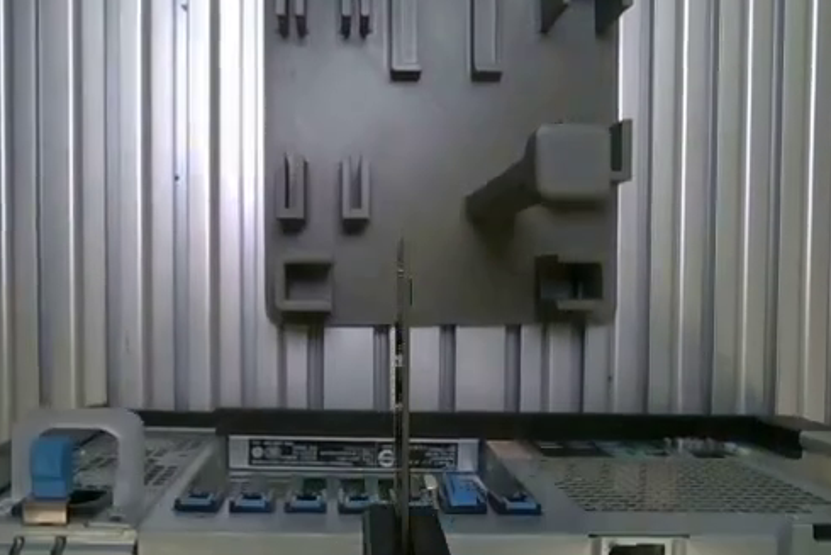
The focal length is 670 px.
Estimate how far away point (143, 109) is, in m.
0.39
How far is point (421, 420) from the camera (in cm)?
38.4
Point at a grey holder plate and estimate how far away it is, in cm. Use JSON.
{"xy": [436, 78], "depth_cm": 38.4}
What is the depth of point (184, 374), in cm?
39.5
